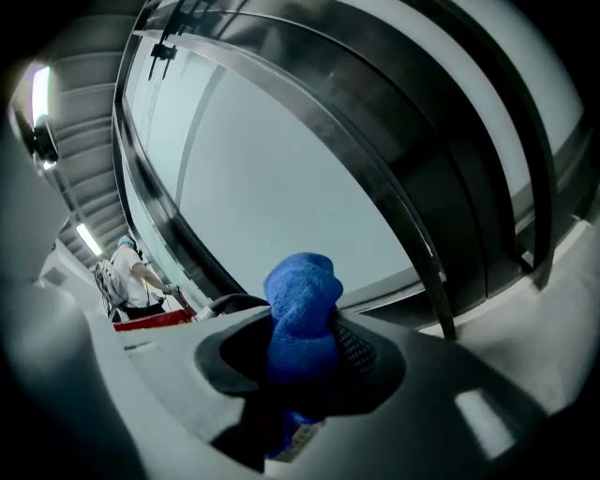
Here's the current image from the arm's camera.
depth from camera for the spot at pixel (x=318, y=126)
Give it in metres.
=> It's roughly 0.121 metres from the lens.
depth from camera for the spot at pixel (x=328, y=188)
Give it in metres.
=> It's roughly 0.236 metres from the lens.
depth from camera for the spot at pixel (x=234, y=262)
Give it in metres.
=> It's roughly 0.470 metres from the lens.
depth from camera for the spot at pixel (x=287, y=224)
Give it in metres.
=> It's roughly 0.308 metres from the lens.
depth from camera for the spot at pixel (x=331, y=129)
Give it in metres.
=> It's roughly 0.119 metres from the lens.
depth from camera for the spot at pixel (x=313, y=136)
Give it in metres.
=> It's roughly 0.201 metres from the lens.
